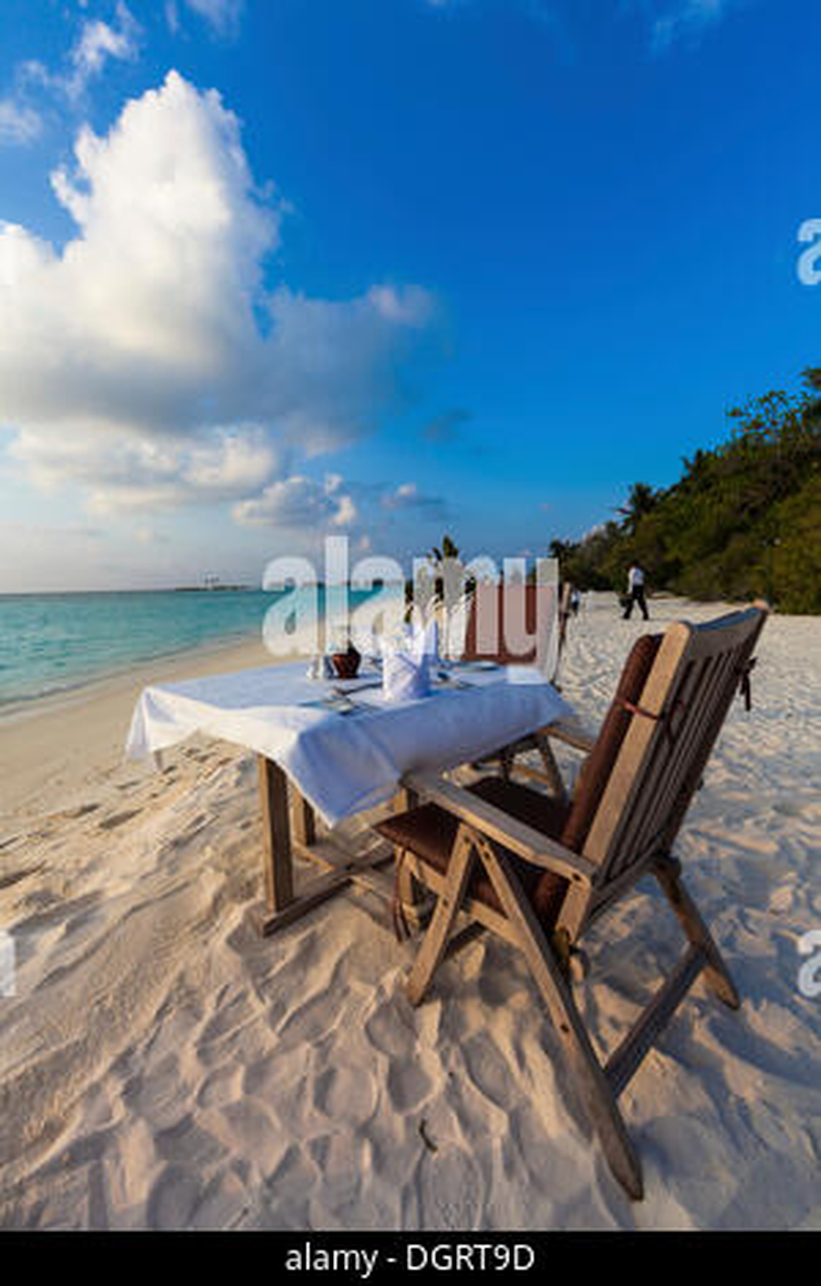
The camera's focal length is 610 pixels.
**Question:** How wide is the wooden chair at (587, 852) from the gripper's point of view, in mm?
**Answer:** My estimate is 661 millimeters.

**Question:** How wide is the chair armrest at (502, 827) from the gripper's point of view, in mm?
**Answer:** My estimate is 52 millimeters.

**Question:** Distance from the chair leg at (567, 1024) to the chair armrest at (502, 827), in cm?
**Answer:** My estimate is 35.7 centimeters.

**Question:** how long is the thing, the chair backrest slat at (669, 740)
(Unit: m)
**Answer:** Roughly 0.575 meters at its longest.

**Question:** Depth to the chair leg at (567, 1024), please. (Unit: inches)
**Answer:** 42.6 inches, roughly.

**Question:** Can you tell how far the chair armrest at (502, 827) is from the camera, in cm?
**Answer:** Maybe 112.8 centimeters.

